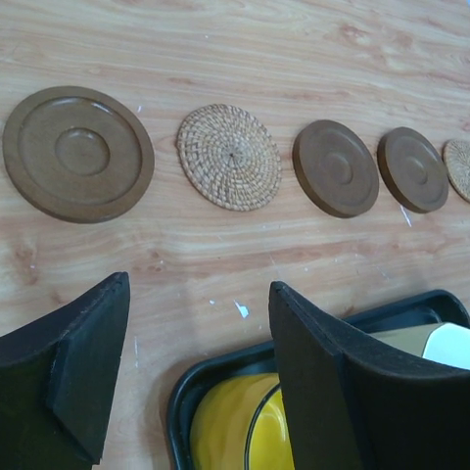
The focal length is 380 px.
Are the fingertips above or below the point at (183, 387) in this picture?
In the picture, the fingertips are above the point at (183, 387).

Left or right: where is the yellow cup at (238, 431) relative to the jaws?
Right, I think.

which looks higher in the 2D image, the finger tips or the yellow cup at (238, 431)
The finger tips are higher in the 2D image.

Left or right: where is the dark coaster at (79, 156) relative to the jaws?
Left, I think.

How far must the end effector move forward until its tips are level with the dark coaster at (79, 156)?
Still 5.8in.

